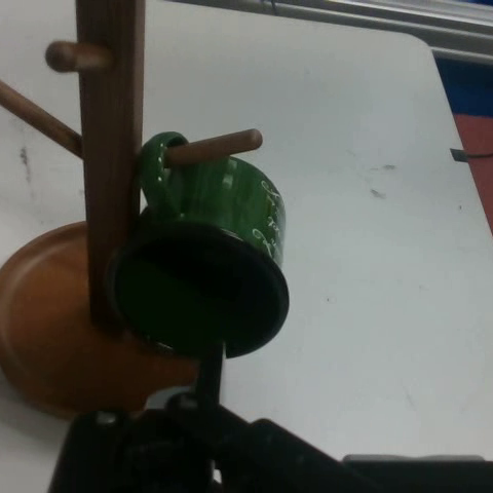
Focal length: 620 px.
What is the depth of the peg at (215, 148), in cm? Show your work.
True size ~ 4.8 cm
Endpoints: (165, 159), (262, 138)
Size in pixels = sqrt((262 - 165)**2 + (159 - 138)**2) = 99 px
Depth = focal length * true size / size in pixels = 620 * 4.8 / 99 = 30.1 cm
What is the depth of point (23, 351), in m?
0.36
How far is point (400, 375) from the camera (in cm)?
40.9
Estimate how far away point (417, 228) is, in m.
0.50
